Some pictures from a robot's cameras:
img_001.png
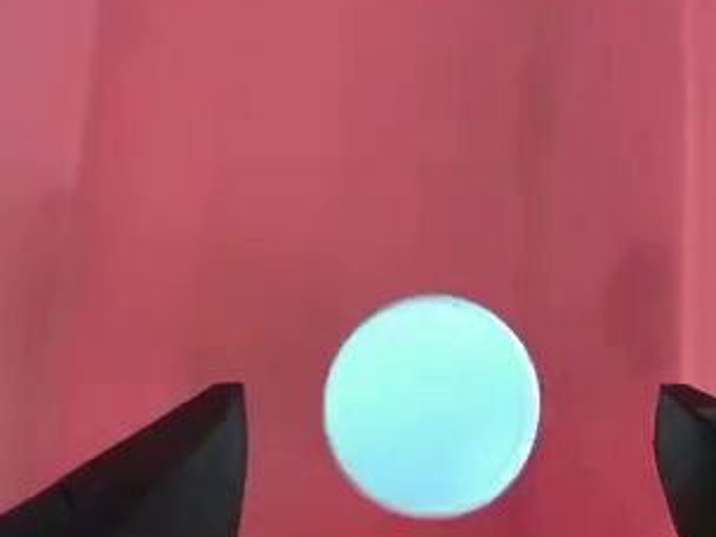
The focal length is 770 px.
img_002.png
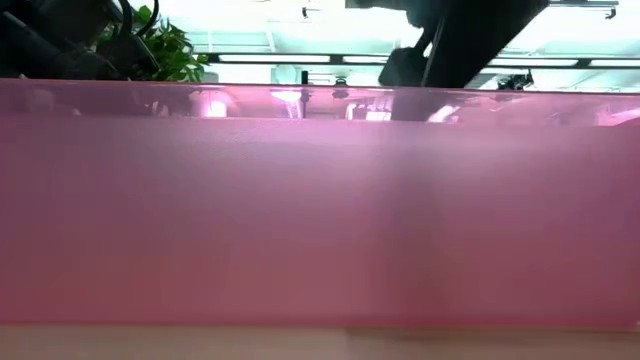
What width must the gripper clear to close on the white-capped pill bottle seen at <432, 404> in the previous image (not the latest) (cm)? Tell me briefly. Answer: roughly 3.5 centimeters
